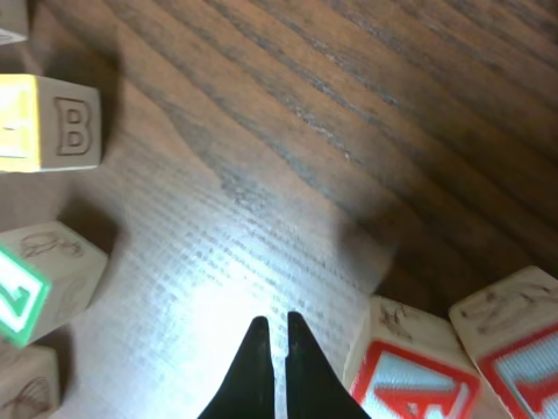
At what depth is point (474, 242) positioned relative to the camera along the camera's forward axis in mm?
118

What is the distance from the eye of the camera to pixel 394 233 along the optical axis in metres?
0.123

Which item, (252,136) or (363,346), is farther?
(252,136)

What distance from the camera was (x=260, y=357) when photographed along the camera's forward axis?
0.071 m

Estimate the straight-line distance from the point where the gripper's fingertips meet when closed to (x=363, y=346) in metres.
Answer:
0.029

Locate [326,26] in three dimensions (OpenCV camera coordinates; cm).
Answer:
(1.5, -5.8, 11.9)

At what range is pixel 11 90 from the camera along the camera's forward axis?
0.113 meters

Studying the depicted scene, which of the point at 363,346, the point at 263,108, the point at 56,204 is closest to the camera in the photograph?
the point at 363,346

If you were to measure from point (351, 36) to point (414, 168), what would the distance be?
1.78 inches

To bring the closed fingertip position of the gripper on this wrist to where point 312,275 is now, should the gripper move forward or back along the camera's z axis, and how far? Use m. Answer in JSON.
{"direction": "forward", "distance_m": 0.037}

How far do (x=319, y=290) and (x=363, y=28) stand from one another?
3.39 inches

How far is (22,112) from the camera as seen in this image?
0.113 m

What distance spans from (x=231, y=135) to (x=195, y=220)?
34 mm

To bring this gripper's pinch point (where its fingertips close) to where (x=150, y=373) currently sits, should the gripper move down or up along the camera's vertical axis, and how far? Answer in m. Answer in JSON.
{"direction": "down", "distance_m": 0.033}

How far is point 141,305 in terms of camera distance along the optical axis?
15.0 cm

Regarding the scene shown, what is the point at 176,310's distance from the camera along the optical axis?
14.6 centimetres

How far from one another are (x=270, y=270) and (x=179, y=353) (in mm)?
53

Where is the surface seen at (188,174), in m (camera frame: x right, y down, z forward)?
(-0.033, -0.013, 0.137)

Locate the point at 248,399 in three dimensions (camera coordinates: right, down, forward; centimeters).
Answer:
(-0.5, 3.0, 5.8)

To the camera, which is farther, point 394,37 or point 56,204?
point 56,204

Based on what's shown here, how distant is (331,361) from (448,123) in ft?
0.290

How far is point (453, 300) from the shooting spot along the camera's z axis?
12.2cm

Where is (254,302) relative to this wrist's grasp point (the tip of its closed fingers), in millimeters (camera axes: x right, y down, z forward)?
(-6, -1, 44)

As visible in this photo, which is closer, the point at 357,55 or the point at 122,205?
the point at 357,55

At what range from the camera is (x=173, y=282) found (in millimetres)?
145

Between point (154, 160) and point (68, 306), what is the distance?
6.4 centimetres

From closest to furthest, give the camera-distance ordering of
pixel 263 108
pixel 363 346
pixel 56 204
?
1. pixel 363 346
2. pixel 263 108
3. pixel 56 204
